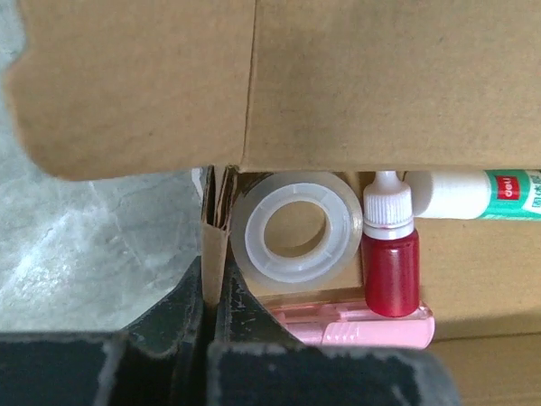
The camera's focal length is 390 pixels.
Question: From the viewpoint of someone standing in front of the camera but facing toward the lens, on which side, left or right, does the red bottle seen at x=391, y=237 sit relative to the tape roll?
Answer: left

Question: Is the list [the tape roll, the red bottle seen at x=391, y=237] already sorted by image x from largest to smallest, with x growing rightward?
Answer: no

